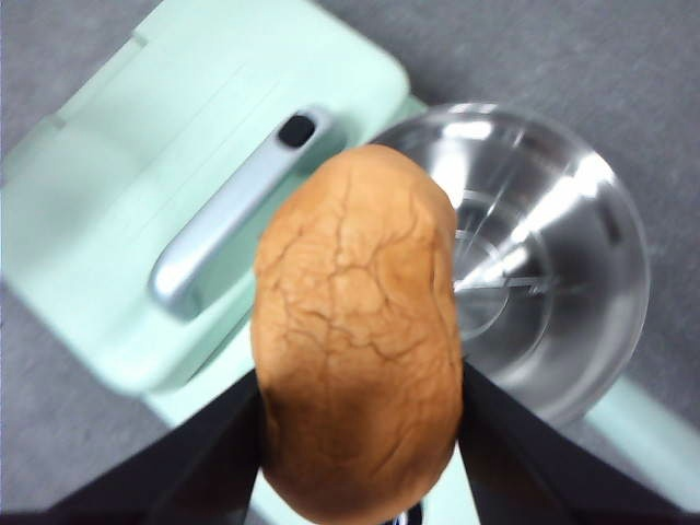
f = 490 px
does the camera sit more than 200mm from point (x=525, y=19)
yes
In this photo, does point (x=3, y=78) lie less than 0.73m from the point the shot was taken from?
yes
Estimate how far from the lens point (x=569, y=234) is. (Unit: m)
about 0.249m
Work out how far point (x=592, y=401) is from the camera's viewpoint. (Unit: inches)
about 8.3in
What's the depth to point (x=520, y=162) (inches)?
about 9.8in
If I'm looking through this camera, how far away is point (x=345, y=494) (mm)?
about 98mm
